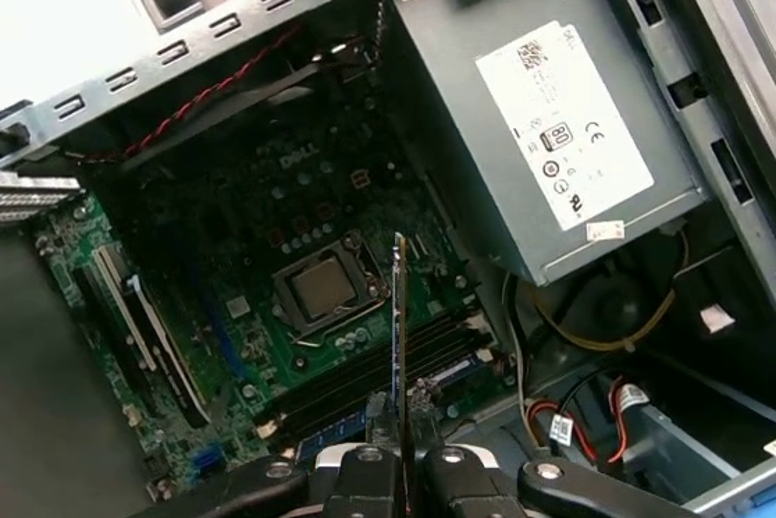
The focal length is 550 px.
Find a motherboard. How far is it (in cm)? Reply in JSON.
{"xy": [223, 272], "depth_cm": 36.3}
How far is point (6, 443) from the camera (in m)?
0.267
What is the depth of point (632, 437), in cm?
34.4
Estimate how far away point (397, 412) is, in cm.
14.7
